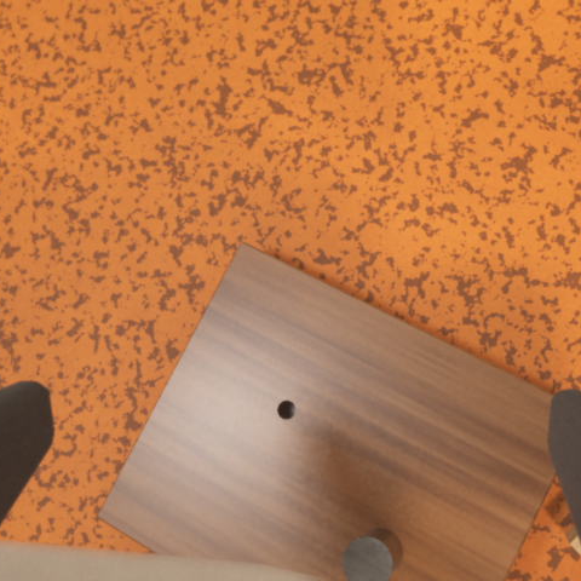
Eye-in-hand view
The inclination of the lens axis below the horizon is 72 deg.
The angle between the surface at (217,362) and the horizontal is 0 deg.
